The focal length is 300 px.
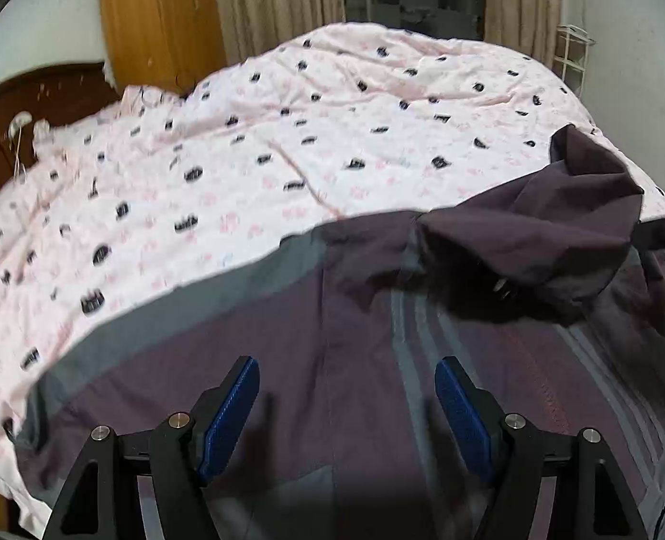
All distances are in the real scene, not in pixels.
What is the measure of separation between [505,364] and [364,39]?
0.80 meters

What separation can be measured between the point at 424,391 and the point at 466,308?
7.1 cm

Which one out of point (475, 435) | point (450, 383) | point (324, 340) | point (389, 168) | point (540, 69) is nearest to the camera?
point (475, 435)

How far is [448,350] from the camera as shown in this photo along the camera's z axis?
0.17m

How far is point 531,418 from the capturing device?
0.401 feet

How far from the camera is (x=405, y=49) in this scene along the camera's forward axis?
0.59 m

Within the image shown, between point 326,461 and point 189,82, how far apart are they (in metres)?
1.77

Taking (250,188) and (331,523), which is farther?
(250,188)

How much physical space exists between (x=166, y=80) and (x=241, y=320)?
1.58 m

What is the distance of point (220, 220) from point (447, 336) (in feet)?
0.88

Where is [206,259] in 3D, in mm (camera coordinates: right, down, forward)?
(-124, -11, 273)

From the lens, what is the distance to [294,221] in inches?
11.84

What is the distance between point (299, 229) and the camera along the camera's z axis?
0.950 ft

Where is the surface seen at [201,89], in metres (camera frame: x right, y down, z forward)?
(-0.361, -0.498, 0.641)

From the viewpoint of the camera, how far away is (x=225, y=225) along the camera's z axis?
0.31m

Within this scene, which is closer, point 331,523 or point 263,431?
point 331,523

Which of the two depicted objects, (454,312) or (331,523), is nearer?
(331,523)

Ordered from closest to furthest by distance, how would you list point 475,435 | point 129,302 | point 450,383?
1. point 475,435
2. point 450,383
3. point 129,302

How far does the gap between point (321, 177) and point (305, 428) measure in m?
0.30

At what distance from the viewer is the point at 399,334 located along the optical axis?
7.03 inches

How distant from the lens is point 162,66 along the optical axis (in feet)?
3.40

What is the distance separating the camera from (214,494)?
10.5 cm

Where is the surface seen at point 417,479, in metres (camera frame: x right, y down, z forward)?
(0.040, 0.099, 0.109)
